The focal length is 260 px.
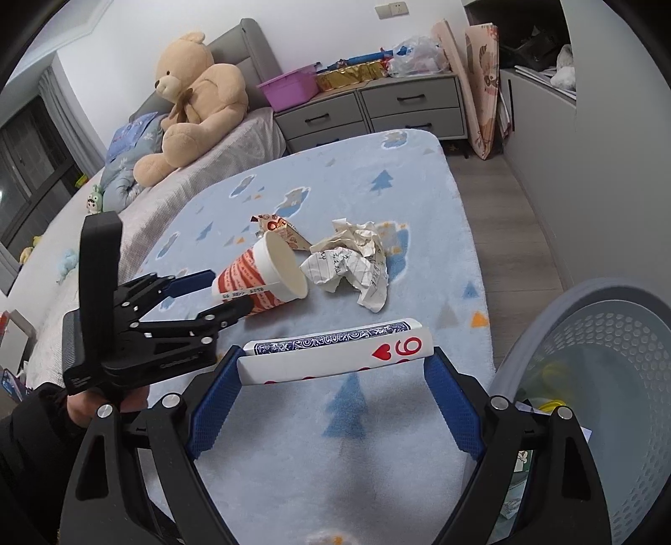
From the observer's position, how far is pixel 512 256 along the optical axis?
68.1cm

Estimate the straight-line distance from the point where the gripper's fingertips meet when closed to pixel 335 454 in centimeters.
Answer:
9.0

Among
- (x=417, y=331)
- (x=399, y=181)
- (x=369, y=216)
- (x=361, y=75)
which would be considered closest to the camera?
(x=417, y=331)

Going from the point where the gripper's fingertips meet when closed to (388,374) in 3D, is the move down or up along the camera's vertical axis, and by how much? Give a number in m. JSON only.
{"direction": "down", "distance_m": 0.033}

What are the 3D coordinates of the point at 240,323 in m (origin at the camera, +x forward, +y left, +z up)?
(0.266, 0.105, -0.047)

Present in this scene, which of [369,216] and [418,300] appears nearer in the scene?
[418,300]

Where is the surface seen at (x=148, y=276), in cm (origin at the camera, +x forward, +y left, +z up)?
(21.2, 19.2, 0.4)

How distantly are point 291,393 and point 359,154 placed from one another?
0.409 metres

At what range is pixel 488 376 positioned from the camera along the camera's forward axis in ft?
0.492

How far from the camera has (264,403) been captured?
0.197m

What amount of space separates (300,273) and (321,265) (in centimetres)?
3.8

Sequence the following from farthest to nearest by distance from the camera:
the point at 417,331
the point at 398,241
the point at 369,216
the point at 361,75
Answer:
the point at 361,75, the point at 369,216, the point at 398,241, the point at 417,331

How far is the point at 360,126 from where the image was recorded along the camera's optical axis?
1099mm

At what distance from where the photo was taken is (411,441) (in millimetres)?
143

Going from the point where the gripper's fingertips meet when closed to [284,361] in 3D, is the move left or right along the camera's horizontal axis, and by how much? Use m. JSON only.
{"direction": "left", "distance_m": 0.023}

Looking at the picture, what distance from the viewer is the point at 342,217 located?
1.057 feet

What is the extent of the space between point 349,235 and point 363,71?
128.9 cm

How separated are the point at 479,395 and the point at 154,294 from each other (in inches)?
9.90

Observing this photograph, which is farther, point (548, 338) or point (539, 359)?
point (539, 359)

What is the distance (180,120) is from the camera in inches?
39.72

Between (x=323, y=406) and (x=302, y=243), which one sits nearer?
(x=323, y=406)

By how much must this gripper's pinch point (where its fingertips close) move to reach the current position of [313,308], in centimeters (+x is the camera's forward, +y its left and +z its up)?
(11.6, 2.3, 1.0)

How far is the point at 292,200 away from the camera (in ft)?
1.312

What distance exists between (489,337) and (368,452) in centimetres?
12.3

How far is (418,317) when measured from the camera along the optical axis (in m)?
0.201

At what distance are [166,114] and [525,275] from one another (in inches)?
82.23

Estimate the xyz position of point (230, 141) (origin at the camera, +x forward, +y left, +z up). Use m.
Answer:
(0.906, 0.448, 0.591)
